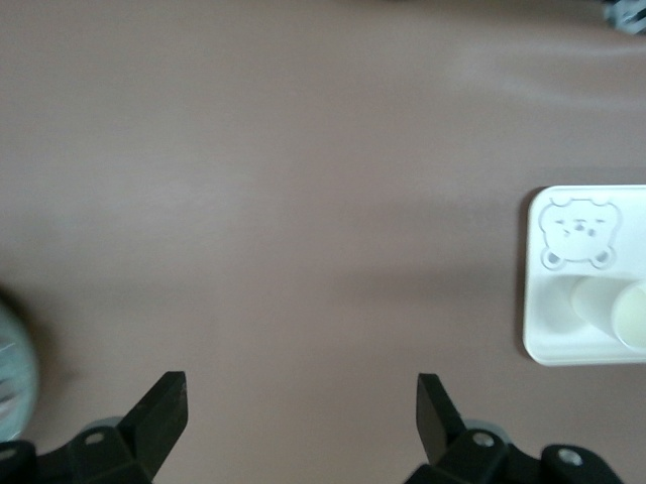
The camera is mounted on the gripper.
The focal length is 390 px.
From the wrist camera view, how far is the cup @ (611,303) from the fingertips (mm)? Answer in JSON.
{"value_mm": 397}
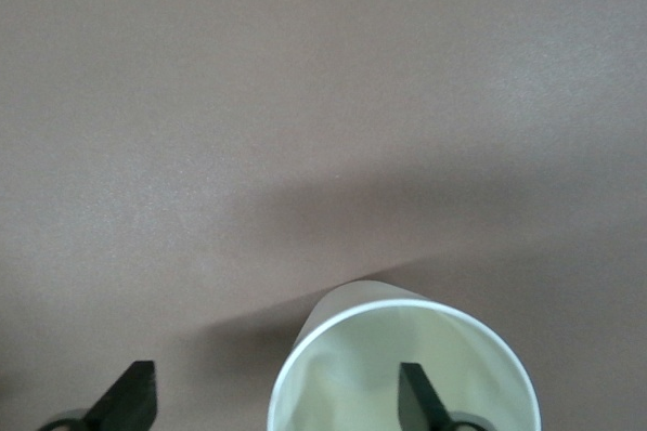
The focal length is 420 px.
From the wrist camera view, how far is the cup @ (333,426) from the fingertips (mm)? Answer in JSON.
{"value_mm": 37}
